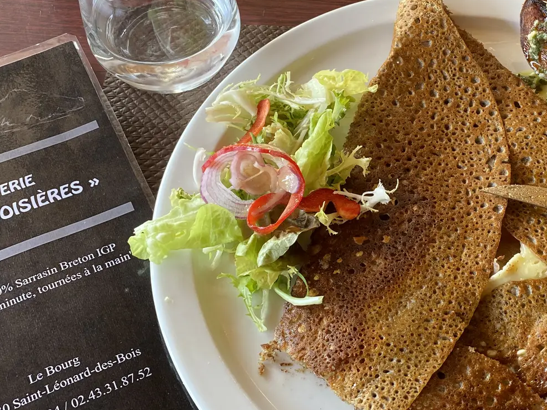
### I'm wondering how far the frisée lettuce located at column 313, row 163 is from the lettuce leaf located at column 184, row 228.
61 millimetres.

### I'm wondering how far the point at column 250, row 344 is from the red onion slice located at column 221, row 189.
67 millimetres.

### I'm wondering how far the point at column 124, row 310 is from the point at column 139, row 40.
138 millimetres.

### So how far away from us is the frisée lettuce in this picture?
331 millimetres.

